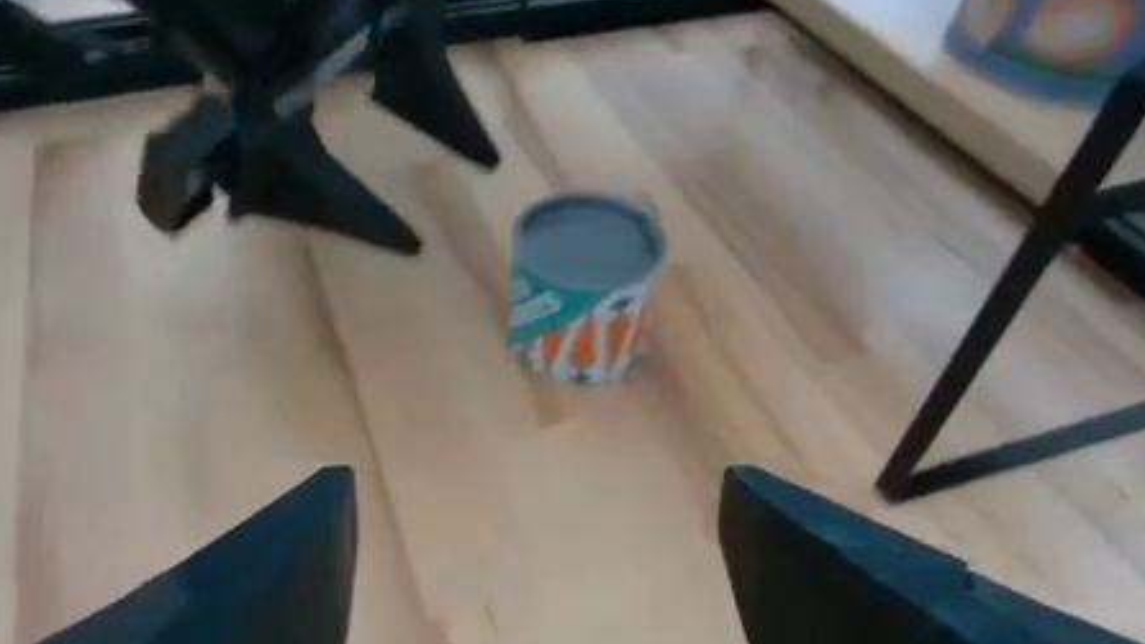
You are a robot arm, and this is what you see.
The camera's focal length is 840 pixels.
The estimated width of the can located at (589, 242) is 6cm.
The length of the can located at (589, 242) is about 8cm.
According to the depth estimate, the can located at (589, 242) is 36cm from the camera.
